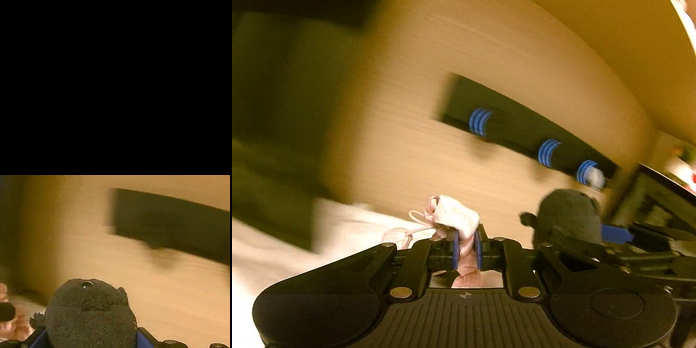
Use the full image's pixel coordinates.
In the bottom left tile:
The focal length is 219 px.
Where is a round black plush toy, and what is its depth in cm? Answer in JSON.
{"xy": [91, 336], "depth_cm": 10.8}
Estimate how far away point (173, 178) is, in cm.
29.8
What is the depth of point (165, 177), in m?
0.304
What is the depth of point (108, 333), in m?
0.109
